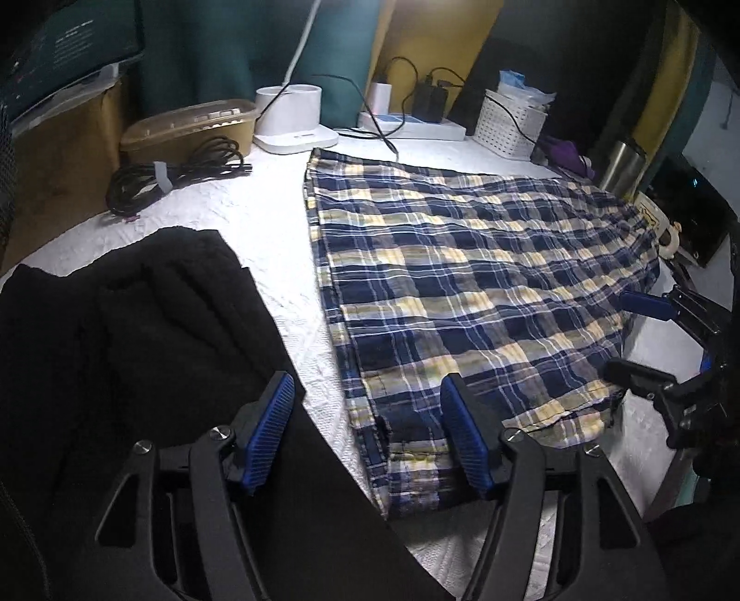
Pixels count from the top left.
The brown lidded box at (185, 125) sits 8.0 inches from the camera.
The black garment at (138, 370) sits 3.9 inches from the camera.
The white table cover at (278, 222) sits 8.1 inches from the camera.
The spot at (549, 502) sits 4.0 inches from the camera.
